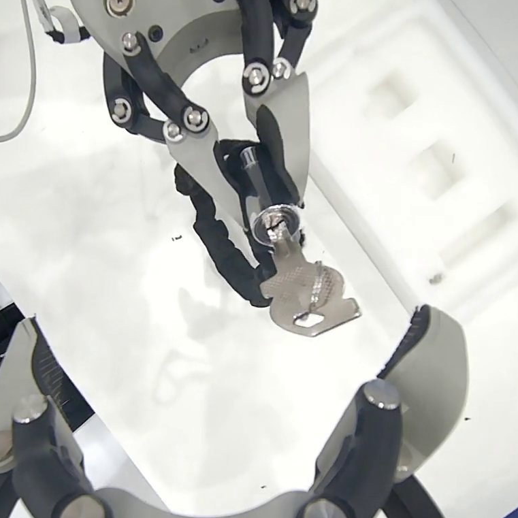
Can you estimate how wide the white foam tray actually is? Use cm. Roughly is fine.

Somewhere near 22 cm.

